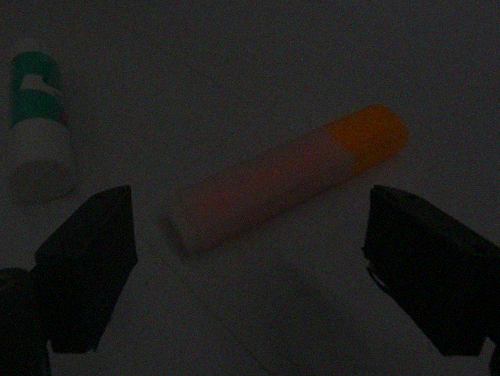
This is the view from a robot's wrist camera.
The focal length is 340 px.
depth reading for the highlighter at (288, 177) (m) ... 0.14
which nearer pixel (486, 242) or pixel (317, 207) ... pixel (486, 242)
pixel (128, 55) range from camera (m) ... 0.21
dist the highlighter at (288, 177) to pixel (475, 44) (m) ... 0.19
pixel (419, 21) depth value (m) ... 0.25
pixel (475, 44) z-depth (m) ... 0.24
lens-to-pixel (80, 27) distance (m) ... 0.23
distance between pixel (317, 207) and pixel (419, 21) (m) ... 0.19
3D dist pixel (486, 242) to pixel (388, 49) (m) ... 0.19
